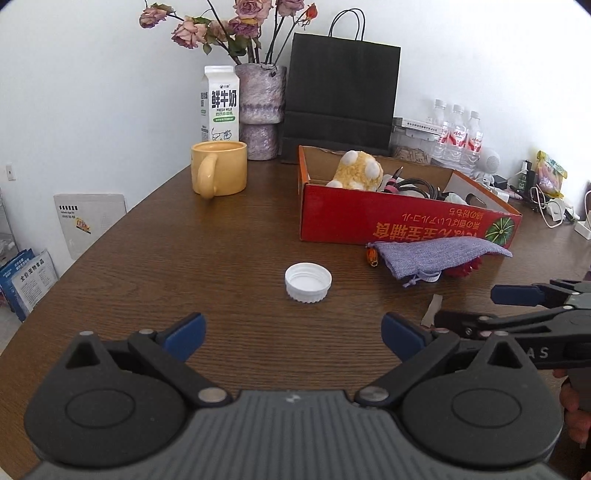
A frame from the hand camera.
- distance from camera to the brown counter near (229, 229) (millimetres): 346
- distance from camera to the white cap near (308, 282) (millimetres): 239
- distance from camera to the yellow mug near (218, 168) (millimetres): 409
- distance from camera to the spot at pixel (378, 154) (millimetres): 627
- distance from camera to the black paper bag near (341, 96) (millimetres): 566
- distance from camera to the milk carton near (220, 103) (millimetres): 528
